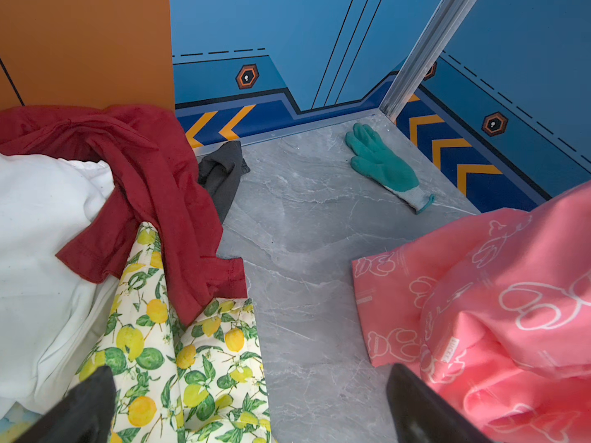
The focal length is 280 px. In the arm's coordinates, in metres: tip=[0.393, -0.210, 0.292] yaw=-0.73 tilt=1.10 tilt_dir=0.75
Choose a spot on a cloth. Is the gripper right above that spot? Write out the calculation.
Cloth: pixel (512, 305)
Spot straight below the gripper: (210, 419)
Error right in the image ~ 0.209 m
Error up in the image ~ 0.060 m
Image right, in the arm's axes = (cos(yaw), sin(yaw)) = (cos(-0.73), sin(-0.73)) = (0.745, -0.667)
Image up, in the arm's axes = (-sin(yaw), cos(yaw)) = (0.667, 0.745)
Move = error right * image right + error up * image up = 0.209 * (0.745, -0.667) + 0.060 * (0.667, 0.745) = (0.196, -0.095) m
New position = tip + move = (0.393, -0.210) + (0.196, -0.095) = (0.589, -0.305) m
Distance to move = sqrt(0.196**2 + (-0.095)**2) = 0.218 m
Lined up (within 0.02 m)? 0.218 >= 0.02, so no
